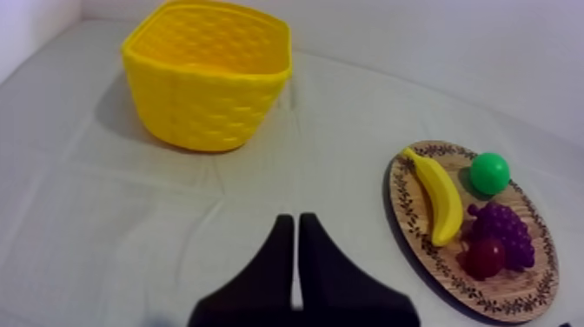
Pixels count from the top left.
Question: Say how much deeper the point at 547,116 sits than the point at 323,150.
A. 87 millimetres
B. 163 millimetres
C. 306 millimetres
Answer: C

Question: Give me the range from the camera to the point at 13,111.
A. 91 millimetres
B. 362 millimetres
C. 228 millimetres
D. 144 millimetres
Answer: B

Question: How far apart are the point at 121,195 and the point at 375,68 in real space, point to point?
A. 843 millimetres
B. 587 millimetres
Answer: B

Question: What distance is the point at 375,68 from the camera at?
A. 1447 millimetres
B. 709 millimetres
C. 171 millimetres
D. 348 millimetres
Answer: B

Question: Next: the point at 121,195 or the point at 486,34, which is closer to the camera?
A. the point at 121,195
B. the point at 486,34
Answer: A

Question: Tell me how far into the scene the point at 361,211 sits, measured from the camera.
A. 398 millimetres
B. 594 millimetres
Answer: A

